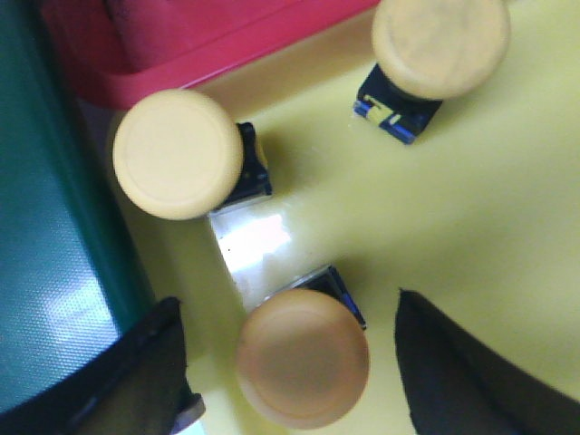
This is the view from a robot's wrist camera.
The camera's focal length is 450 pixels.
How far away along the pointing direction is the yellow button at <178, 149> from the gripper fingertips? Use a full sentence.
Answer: The forward distance from the fingertips along the approach axis to the yellow button at <178, 149> is 2.9 centimetres.
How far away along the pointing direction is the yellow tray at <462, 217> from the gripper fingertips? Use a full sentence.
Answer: The forward distance from the fingertips along the approach axis to the yellow tray at <462, 217> is 8.6 centimetres.
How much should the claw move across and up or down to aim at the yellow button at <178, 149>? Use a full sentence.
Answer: Pointing the fingers straight at the yellow button at <178, 149> calls for a shift of 3.5 centimetres to the left and 4.1 centimetres up.
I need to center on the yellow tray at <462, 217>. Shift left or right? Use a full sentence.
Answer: Relative to the end effector, the yellow tray at <462, 217> falls on the right.
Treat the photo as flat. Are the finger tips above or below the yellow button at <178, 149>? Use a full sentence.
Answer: In the photo, the finger tips are below the yellow button at <178, 149>.
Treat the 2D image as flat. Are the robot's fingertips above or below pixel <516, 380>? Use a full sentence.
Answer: In the 2D image, the robot's fingertips are above pixel <516, 380>.
